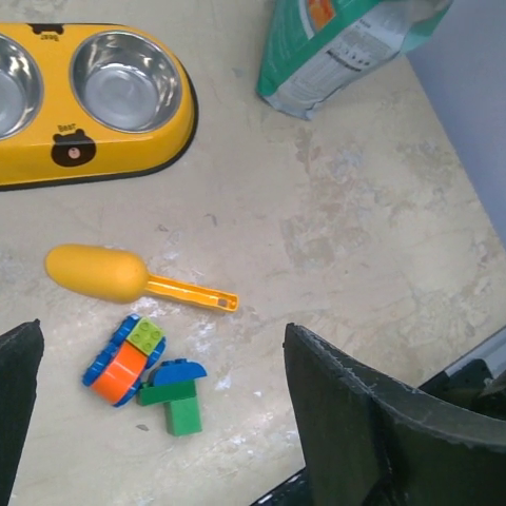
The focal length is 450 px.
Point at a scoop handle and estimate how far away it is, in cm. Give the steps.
Location: (162, 287)
Opposite edges: (147, 283), (237, 305)
Size in pixels = √((237 − 147)² + (305 − 283)²) = 93 px
Physical size ≈ 11.4 cm
Depth = focal length × physical size ÷ size in pixels = 450 × 11.4 ÷ 93 = 55.2 cm
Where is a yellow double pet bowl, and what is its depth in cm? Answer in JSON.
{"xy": [23, 105], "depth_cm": 52.4}
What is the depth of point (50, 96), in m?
0.519
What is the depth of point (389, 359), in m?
0.642
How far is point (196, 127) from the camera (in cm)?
62.4
